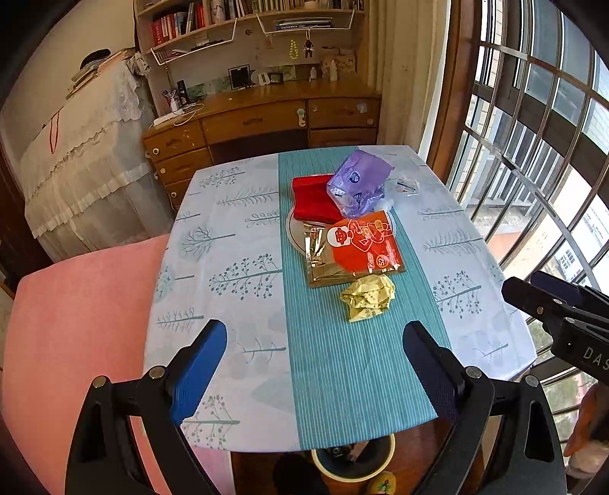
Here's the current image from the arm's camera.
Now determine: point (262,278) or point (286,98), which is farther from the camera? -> Point (286,98).
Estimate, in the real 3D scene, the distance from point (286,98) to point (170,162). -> ~71.1 centimetres.
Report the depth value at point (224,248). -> ~43.9 centimetres.
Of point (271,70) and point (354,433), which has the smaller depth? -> Point (354,433).
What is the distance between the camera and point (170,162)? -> ~102.2 centimetres.
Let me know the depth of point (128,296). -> ~53.4 centimetres.
